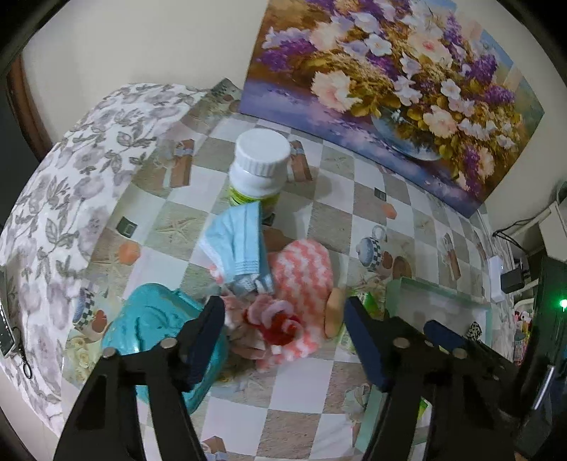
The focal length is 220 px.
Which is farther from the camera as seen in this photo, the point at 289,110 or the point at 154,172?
the point at 289,110

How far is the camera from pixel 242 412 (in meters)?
0.174

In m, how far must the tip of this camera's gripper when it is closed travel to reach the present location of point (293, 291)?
0.085

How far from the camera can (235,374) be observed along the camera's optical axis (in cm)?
19.1

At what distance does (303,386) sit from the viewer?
0.200 meters

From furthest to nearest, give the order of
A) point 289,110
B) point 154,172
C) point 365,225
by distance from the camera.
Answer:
point 289,110
point 365,225
point 154,172

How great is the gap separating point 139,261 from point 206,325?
0.183 m

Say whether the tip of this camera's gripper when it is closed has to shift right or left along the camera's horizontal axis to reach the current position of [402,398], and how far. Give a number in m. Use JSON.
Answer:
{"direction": "right", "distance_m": 0.037}

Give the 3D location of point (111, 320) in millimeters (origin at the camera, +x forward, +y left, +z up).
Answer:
(174, 189, -85)

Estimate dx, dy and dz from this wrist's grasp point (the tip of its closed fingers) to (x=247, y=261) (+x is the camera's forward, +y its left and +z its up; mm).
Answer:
(54, 29, 19)

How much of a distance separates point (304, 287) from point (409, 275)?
183mm

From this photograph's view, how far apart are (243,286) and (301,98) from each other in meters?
0.320

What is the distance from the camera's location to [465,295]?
12.06 inches

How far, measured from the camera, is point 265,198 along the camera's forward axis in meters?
0.217

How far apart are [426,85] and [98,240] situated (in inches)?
21.13

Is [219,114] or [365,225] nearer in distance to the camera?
[365,225]

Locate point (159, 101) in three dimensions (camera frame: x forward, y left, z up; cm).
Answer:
(32.9, 25.9, 29.9)

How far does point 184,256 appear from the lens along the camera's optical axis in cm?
22.9

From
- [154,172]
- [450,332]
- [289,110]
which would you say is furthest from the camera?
[289,110]

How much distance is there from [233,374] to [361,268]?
8.05 inches

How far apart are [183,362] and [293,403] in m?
0.186

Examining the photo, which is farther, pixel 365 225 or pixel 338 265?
pixel 365 225

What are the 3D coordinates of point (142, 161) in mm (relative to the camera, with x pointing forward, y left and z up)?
(265, 214, 126)

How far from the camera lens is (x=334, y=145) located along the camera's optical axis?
0.367 m

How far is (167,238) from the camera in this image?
0.231m

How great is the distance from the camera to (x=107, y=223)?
7.86 inches

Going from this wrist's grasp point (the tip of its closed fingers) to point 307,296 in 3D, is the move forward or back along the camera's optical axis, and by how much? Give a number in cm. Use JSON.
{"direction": "forward", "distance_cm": 9.0}
